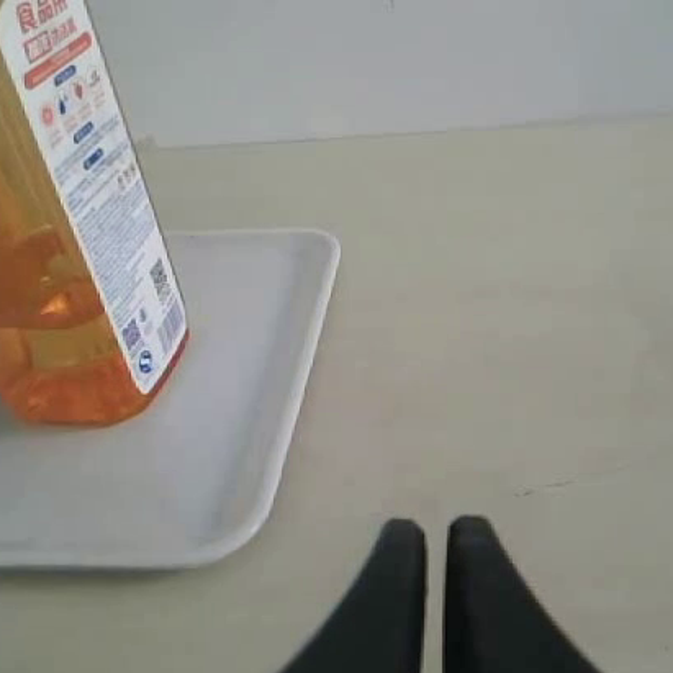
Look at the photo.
Q1. How far in front of the tool tip does the bottle at <22, 246> sit along the gripper's pointing direction, ignoring sideways offset? Use cm. Digits only.
A1. 22.6

Q2. So is the bottle at <22, 246> left of the fingers, or right of them?
A2. left

